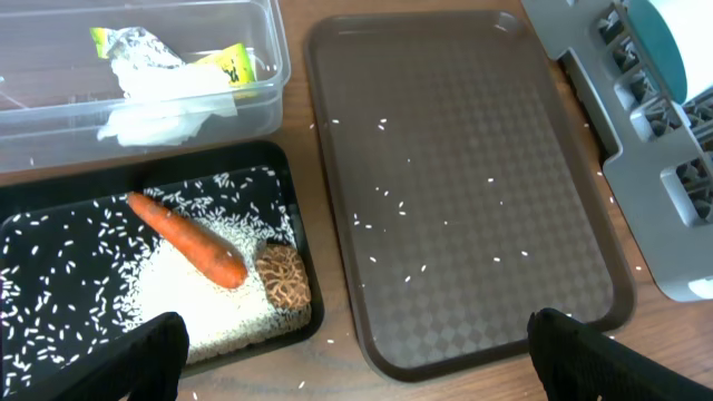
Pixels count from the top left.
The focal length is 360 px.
Q1. Horizontal position check: is the brown plastic serving tray near (x=479, y=244) right or left of the carrot in the image?
A) left
B) right
A1. B) right

Q2. Is the carrot narrow enough relative to a 1 cm gripper opening?
A) Yes
B) No
A2. B) No

